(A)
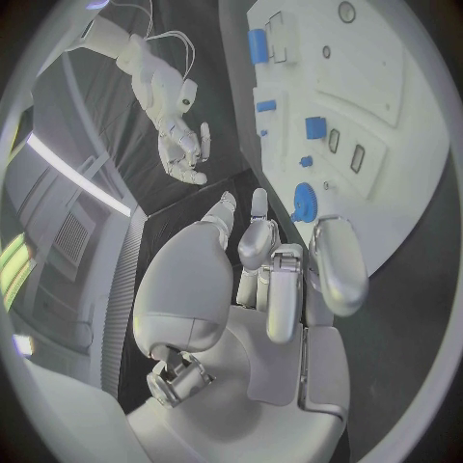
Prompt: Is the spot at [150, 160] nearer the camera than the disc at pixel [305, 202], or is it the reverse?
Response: The disc at pixel [305, 202].

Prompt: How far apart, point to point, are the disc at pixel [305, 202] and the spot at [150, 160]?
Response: 52 in.

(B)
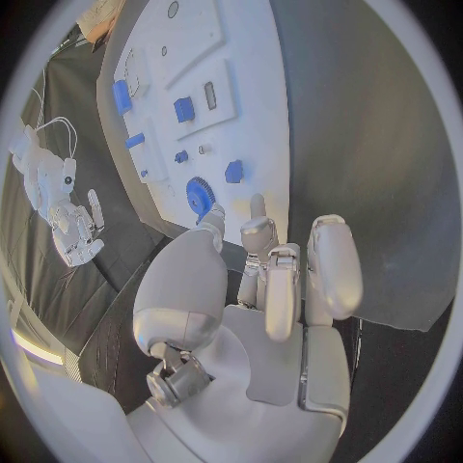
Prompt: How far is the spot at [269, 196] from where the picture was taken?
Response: 6 in.

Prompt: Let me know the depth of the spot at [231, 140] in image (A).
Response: 45 in.

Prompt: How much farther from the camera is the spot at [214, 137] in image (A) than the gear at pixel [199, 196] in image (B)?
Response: 35 in.

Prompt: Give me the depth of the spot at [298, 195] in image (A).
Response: 9 in.

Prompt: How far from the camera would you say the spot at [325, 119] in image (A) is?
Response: 4 in.

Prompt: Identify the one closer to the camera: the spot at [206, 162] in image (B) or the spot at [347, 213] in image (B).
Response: The spot at [347, 213] in image (B).

